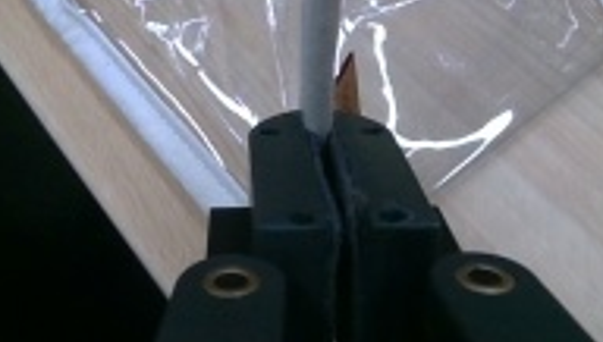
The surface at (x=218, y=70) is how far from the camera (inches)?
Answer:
approximately 7.3 inches
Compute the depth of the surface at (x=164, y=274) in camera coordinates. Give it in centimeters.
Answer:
approximately 16.3 centimeters
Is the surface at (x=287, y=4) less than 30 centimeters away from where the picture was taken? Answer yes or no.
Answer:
yes
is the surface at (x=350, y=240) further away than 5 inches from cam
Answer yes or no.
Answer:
no
